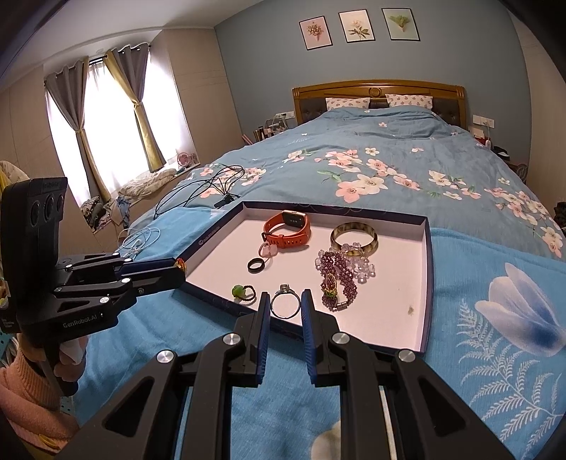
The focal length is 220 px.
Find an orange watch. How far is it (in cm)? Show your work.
Pixel: (295, 219)
Endpoints: (263, 229), (310, 229)
Size in pixels = 310 - 263 = 47 px
True size ≈ 6.9 cm
Depth = focal length * true size / size in pixels = 220 * 6.9 / 47 = 32.3 cm
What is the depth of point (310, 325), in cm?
8.9
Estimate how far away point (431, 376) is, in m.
0.051
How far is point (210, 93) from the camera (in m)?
2.102
